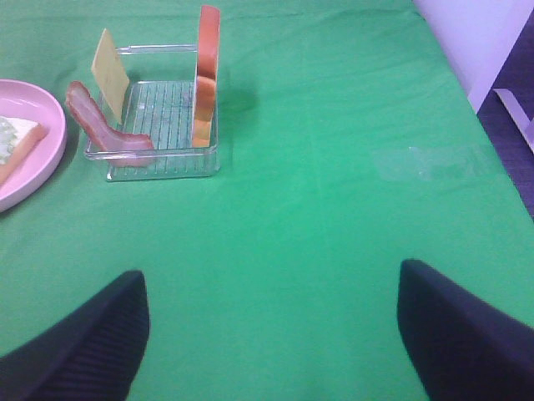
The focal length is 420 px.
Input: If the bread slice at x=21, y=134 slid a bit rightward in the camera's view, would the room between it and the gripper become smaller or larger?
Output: smaller
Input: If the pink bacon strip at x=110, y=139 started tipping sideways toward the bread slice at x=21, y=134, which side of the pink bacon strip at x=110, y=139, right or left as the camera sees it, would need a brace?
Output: left
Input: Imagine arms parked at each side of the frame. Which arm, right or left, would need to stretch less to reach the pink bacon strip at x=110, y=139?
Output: left
